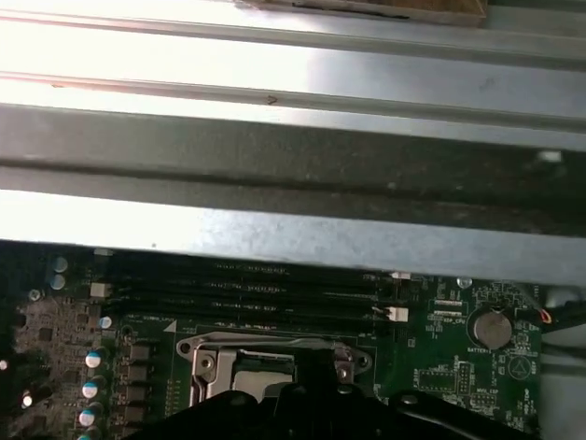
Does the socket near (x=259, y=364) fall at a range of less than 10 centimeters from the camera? no
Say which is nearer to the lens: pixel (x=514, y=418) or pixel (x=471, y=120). pixel (x=514, y=418)
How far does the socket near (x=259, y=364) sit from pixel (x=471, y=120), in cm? around 19.1 centimeters
